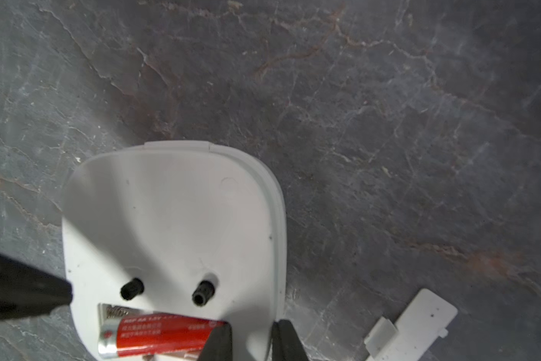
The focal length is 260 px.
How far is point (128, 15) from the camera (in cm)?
13.1
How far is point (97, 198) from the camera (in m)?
0.10
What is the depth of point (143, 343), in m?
0.10
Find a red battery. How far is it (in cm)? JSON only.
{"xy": [156, 333], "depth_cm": 9.7}
